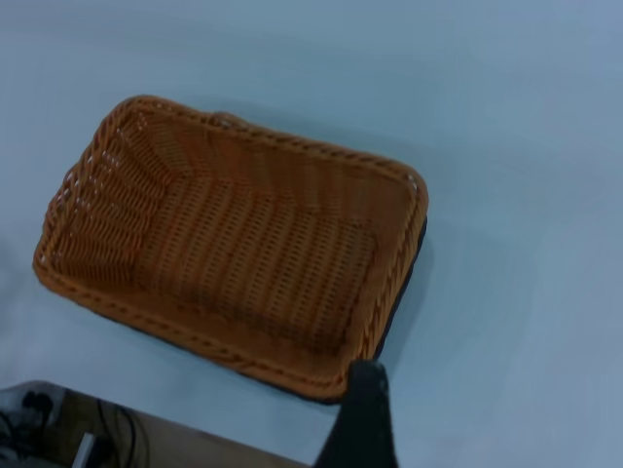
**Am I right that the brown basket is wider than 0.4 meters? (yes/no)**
no

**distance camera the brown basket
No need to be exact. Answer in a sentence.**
The camera is 0.59 meters from the brown basket.

